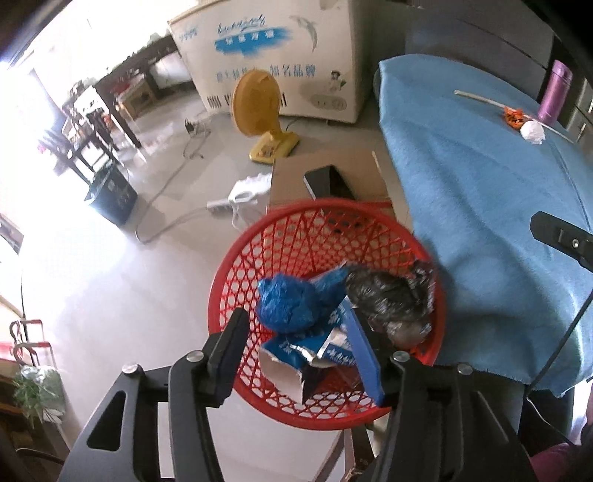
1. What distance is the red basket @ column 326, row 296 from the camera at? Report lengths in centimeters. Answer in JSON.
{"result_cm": 26.8}
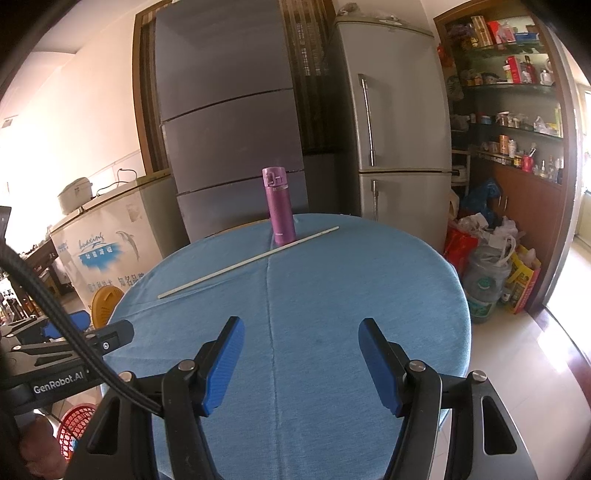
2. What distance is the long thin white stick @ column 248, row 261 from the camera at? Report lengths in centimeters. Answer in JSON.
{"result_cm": 59.3}
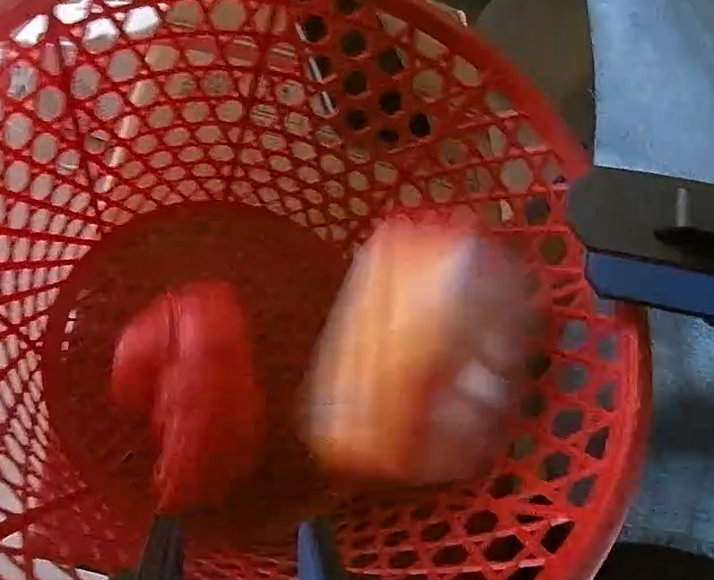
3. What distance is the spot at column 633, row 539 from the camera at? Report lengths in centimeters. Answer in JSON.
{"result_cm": 16.0}
